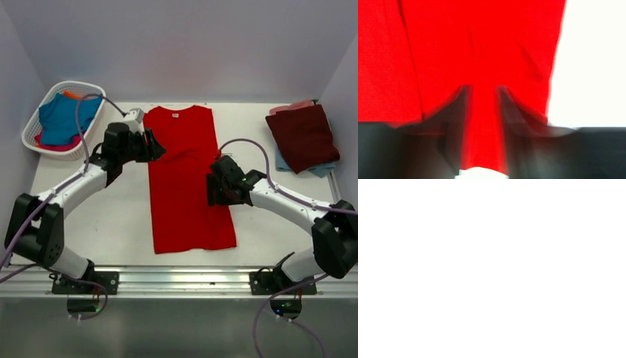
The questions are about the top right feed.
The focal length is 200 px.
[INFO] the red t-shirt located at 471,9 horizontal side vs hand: Left.
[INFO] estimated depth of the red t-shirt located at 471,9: 20 cm.
